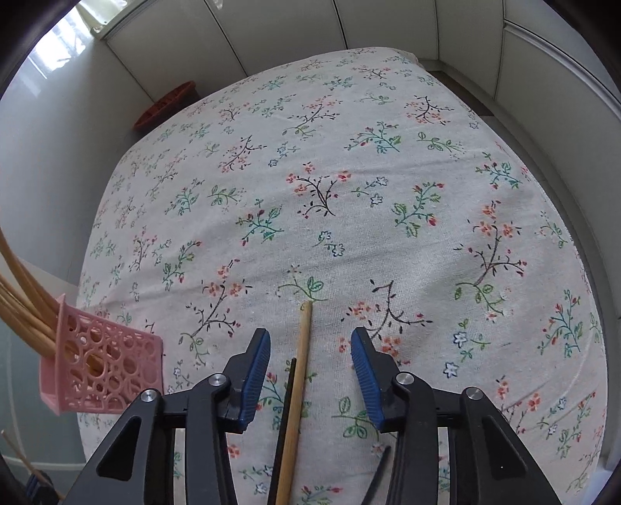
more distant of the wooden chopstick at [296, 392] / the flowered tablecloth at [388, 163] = flowered tablecloth
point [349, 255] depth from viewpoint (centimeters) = 15.1
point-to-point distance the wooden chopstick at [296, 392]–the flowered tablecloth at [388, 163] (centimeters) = 17.5
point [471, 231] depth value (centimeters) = 13.0
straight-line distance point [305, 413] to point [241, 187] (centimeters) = 18.7
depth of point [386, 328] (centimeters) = 12.7
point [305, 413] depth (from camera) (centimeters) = 12.2
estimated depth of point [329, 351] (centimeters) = 13.3
